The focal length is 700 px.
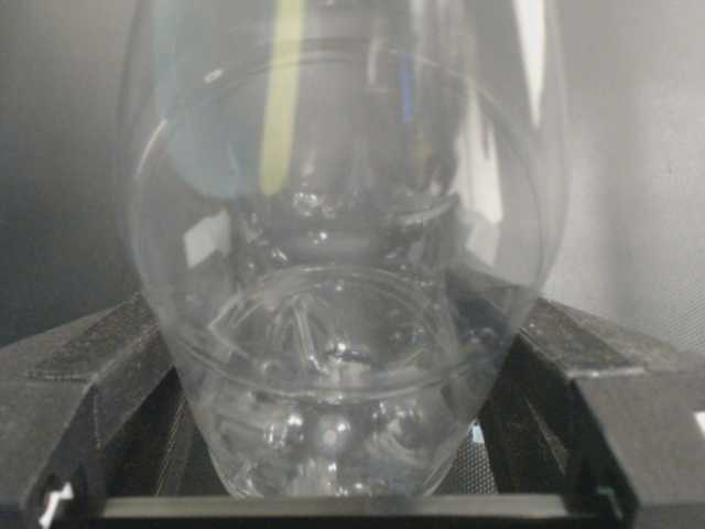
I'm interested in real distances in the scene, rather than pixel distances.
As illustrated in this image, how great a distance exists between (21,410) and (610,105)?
179 mm

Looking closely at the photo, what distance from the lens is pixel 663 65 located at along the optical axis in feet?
0.678

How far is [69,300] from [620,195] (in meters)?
0.147

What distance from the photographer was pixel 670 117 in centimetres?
20.3

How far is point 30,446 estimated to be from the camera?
0.242 ft

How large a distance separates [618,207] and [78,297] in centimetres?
14.3

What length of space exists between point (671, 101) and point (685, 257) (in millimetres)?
47

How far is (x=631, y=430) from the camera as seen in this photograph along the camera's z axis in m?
0.076

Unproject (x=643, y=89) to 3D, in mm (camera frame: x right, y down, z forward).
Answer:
(89, -50, 205)

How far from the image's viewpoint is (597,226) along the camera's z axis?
191mm

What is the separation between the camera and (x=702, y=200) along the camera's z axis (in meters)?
0.198

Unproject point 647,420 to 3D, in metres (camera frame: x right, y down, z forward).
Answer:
(0.034, 0.018, 0.077)

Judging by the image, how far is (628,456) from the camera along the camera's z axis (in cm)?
7.2

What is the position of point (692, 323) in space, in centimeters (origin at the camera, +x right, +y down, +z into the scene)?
(9.4, 1.7, 18.7)

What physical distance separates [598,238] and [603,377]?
0.116 meters

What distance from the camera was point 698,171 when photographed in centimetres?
20.0

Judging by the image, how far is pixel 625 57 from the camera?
0.678 ft

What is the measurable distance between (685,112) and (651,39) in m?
0.025
